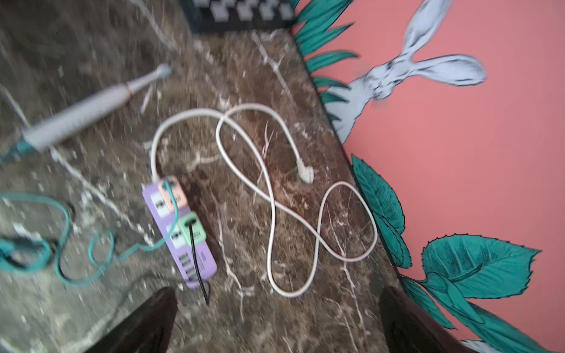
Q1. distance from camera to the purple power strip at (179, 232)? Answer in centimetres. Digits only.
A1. 30.2

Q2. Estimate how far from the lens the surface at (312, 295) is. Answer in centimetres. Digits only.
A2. 43.0

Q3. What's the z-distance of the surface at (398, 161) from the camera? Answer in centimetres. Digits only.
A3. 45.9

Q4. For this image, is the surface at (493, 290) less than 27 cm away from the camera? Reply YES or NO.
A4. NO

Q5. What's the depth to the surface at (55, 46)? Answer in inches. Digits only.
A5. 11.3

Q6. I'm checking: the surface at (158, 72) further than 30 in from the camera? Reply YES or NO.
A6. NO

